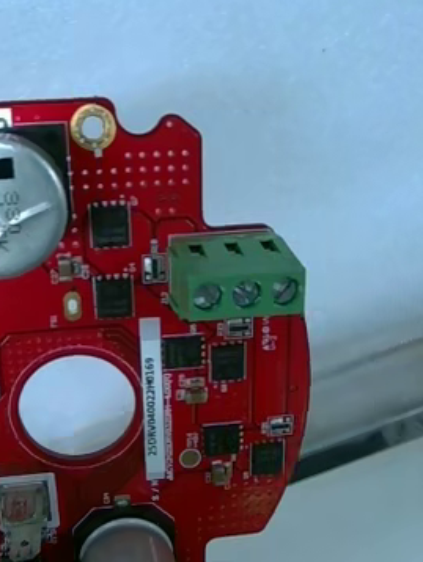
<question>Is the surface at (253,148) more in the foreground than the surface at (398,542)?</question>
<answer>yes</answer>
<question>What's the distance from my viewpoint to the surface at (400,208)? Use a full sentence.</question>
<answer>The estimated depth of the surface at (400,208) from the camera is 0.205 metres.</answer>
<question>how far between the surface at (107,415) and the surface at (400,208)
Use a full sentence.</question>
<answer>Between the surface at (107,415) and the surface at (400,208), the distance is 0.116 metres.</answer>
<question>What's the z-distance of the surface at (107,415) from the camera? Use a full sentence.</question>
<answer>The range from the camera to the surface at (107,415) is 0.201 metres.</answer>
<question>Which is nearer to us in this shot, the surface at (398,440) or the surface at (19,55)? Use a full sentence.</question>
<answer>Out of the surface at (398,440) and the surface at (19,55), closest to the camera is the surface at (19,55).</answer>
